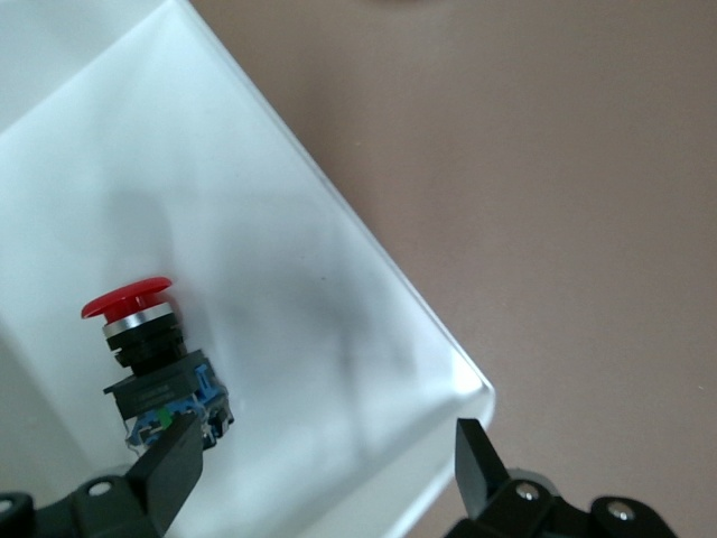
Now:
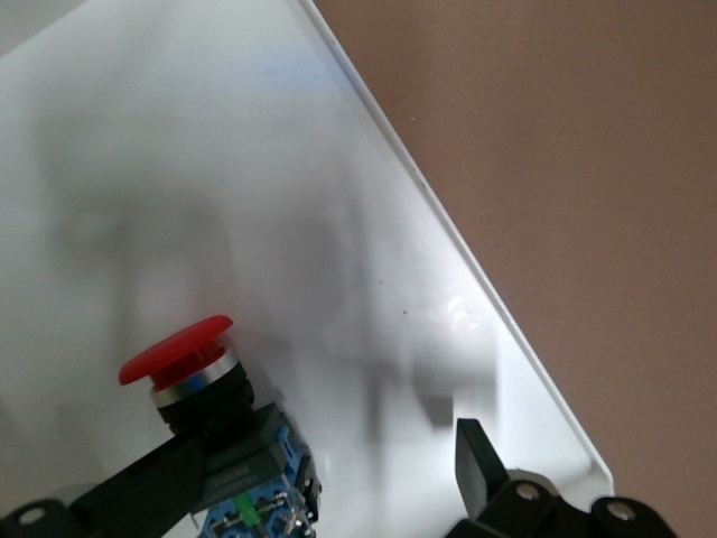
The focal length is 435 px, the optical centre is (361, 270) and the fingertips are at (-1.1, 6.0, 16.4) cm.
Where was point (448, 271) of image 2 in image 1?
[351, 244]
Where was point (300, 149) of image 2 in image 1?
[233, 164]
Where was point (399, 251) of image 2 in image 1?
[315, 234]
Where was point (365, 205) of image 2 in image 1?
[285, 201]
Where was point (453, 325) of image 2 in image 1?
[357, 284]
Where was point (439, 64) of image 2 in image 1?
[373, 97]
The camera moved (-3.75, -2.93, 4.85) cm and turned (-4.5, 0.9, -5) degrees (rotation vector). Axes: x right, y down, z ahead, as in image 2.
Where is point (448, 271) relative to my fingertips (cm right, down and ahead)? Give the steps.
Match in image 1: (351, 244)
Lens distortion: small
With the camera's turn undone = (351, 244) rotated by (4.5, -0.9, 5) degrees = (348, 208)
Shift in x = 348 - 448 = -100 px
Pixels from centre = 348 - 361 = -13 px
Depth = (focal length × move right - pixels from centre × move ahead) / shift = (435 × (-3.75) - (-13) × 4.85) / (-100) = (-1631.25 - (-63.05)) / (-100) = -1568.2 / (-100) = 15.7 cm
Right of the camera = (x - centre x) × depth / focal length = (448 - 361) × 15.7 / 435 = 3.1 cm
Down from the camera = (y - centre y) × depth / focal length = (271 - 270) × 15.7 / 435 = 0.0 cm
From the fingertips = (right, down, depth) - fingertips = (3.1, 0.0, 15.7) - (-1.1, 6.0, 16.4) = (4.2, -6.0, -0.7) cm
Between the fingers? no
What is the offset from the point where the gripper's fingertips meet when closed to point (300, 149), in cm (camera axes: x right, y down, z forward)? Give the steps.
Match in image 1: (233, 164)
Lens distortion: small
With the camera's turn undone = (233, 164) rotated by (4.5, -0.9, 5) degrees = (234, 115)
Shift in x = 234 - 300 = -66 px
Pixels from centre = 234 - 361 = -127 px
Depth = (focal length × move right - pixels from centre × move ahead) / shift = (435 × (-3.75) - (-127) × 4.85) / (-66) = (-1631.25 - (-615.95)) / (-66) = -1015.3 / (-66) = 15.4 cm
Right of the camera = (x - centre x) × depth / focal length = (300 - 361) × 15.4 / 435 = -2.2 cm
Down from the camera = (y - centre y) × depth / focal length = (149 - 270) × 15.4 / 435 = -4.3 cm
From the fingertips = (right, down, depth) - fingertips = (-2.2, -4.3, 15.4) - (-1.1, 6.0, 16.4) = (-1.1, -10.3, -1.0) cm
Between the fingers? no
